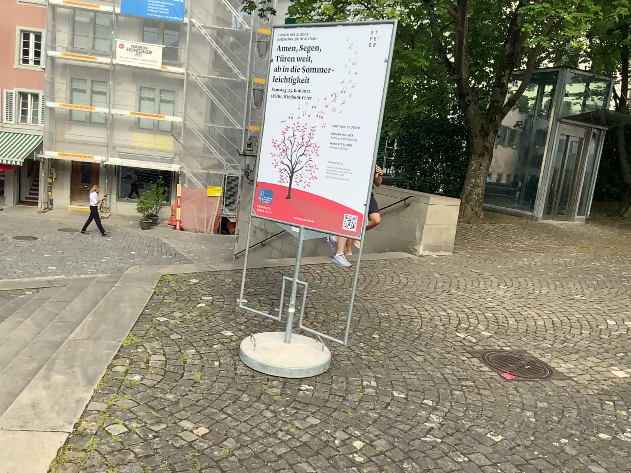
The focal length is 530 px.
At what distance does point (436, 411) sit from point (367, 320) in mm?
1519

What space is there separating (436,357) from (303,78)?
2.22m

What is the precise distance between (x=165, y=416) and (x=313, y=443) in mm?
753

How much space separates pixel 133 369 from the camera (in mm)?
3076

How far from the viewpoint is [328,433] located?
2656 millimetres

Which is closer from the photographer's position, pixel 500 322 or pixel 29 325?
pixel 29 325

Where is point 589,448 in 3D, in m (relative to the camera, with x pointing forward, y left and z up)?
(2.84, -1.50, -1.14)

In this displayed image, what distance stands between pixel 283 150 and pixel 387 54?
940 mm

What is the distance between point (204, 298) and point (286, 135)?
170 centimetres

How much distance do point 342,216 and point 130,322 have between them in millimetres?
1667

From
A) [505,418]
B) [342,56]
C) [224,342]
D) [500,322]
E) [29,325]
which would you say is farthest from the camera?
[500,322]

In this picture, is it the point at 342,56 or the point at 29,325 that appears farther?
the point at 29,325

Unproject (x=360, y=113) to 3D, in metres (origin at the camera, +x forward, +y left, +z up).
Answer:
(3.26, -0.31, 0.77)

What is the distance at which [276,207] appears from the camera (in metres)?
3.66

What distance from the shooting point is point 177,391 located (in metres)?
2.90

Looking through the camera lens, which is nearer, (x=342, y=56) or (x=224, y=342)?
(x=342, y=56)

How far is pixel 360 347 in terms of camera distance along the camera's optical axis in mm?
3908

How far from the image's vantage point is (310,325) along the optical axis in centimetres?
421

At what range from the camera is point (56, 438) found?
2334 millimetres

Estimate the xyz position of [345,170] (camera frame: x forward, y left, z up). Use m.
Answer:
(3.35, -0.22, 0.43)

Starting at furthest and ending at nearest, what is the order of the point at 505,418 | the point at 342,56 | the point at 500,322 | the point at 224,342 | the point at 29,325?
the point at 500,322, the point at 29,325, the point at 224,342, the point at 342,56, the point at 505,418

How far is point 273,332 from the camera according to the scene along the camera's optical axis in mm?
3818

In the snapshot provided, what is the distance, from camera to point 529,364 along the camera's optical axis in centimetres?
398
